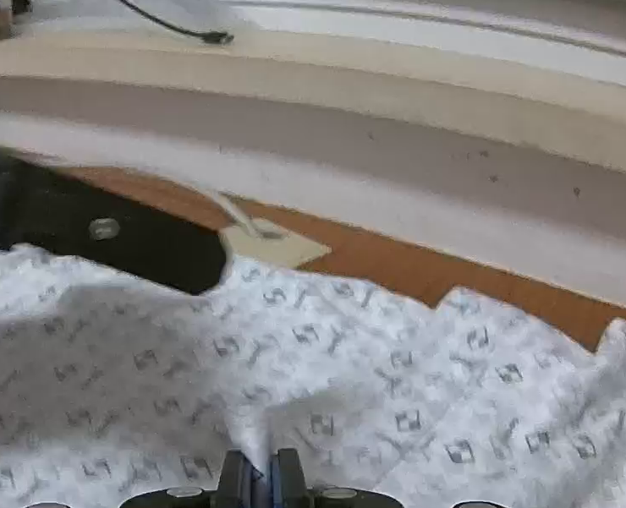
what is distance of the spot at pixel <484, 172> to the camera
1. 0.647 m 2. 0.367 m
2. 0.367 m

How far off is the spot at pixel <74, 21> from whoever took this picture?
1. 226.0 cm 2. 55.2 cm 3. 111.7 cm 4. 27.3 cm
2. 55.2 cm

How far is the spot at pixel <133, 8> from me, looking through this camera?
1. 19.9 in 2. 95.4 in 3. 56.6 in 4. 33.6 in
1. 19.9 in

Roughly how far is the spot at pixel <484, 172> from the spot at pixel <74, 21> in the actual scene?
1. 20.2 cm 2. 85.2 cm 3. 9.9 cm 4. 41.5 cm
4. 41.5 cm

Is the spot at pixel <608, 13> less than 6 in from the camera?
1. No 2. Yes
1. No

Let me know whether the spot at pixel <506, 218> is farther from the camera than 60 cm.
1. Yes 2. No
2. No

